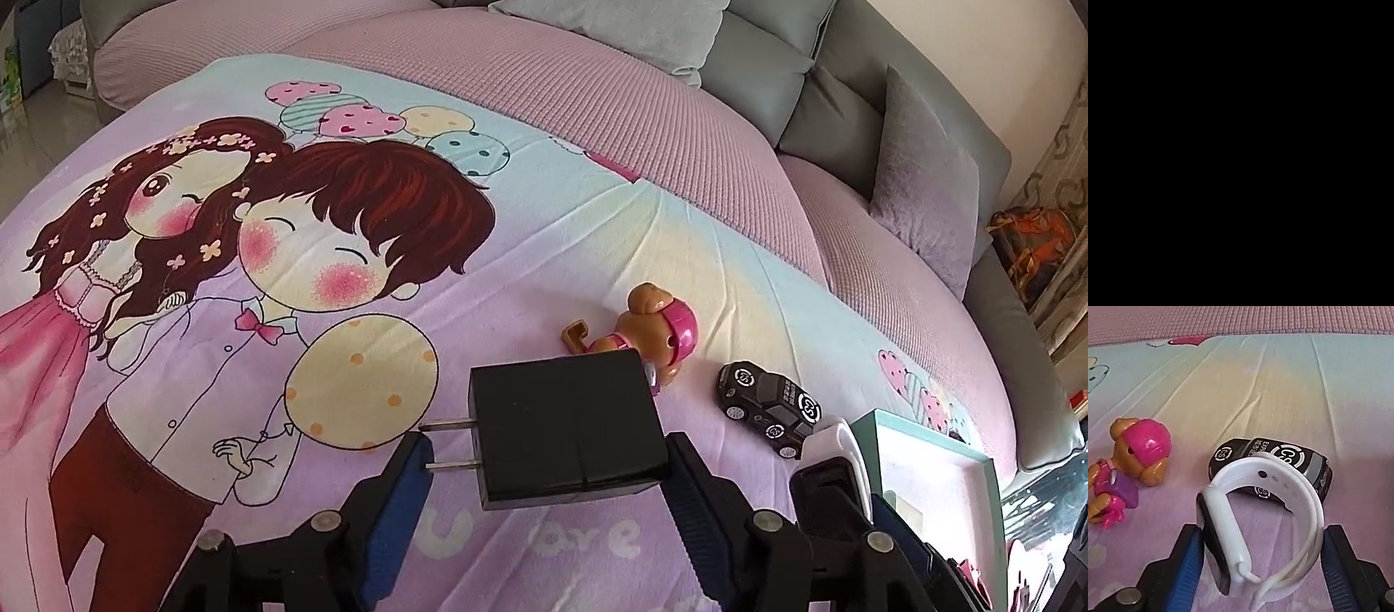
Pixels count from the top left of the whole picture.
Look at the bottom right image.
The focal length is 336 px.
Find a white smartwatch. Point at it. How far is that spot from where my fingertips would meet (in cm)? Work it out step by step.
Where the fingertips would meet: pixel (1261, 538), depth ~ 12.9 cm
White smartwatch: pixel (1225, 536), depth ~ 10.8 cm
Ahead = object depth - fingertip depth = 10.8 - 12.9 = -2.1 cm
Right of the fingertips ~ -1.2 cm
Down from the fingertips ~ -0.6 cm
Straight-line distance = sqrt(ahead**2 + right**2 + down**2) = sqrt((-2.1)**2 + (-1.2)**2 + (-0.6)**2) = 2.5 cm
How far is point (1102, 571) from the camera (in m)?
0.173
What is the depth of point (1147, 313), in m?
0.470
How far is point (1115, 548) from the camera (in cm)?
18.3
